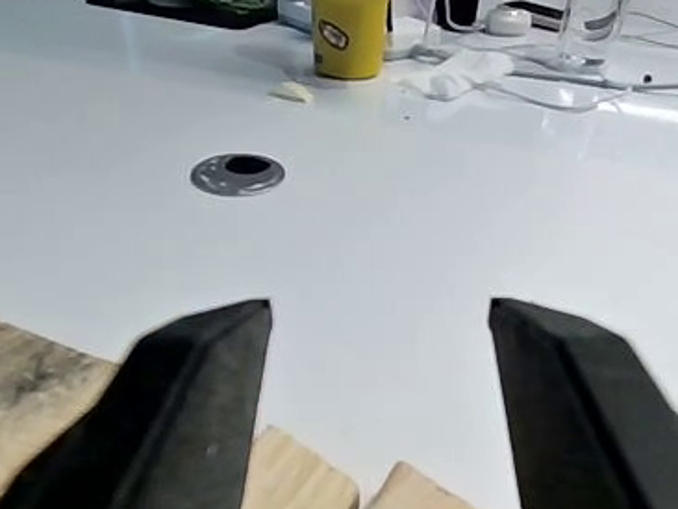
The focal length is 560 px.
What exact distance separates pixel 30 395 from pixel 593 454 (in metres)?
0.171

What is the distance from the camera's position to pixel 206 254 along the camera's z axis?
295 mm

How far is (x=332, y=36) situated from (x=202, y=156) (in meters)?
0.230

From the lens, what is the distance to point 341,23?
546mm

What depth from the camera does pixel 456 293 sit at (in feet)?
0.893

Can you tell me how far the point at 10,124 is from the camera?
42.9 centimetres

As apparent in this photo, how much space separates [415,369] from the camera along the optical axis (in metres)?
0.226

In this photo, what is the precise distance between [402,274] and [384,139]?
0.597 feet

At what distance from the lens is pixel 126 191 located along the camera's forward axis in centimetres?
35.0

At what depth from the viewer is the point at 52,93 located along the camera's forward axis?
488 mm

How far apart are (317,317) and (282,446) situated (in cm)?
9.5

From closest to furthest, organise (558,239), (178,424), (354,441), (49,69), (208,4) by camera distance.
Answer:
(178,424)
(354,441)
(558,239)
(49,69)
(208,4)

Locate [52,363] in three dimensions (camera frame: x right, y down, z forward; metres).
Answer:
(-0.094, 0.036, 0.188)

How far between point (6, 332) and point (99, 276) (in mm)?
76

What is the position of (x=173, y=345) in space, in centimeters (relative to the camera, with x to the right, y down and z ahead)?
(-2.2, 1.2, 7.7)

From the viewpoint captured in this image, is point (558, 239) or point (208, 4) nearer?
point (558, 239)

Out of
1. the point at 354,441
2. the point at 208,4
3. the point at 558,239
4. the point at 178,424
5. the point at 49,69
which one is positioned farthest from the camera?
the point at 208,4

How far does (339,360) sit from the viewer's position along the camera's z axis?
0.230 m

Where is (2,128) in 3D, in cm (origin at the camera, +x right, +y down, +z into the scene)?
(-23.9, -8.9, 42.2)

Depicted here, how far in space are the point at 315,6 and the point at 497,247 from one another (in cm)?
35.2

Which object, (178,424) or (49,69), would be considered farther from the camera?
(49,69)

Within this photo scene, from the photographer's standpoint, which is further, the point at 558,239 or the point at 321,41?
the point at 321,41

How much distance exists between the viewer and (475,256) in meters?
0.301
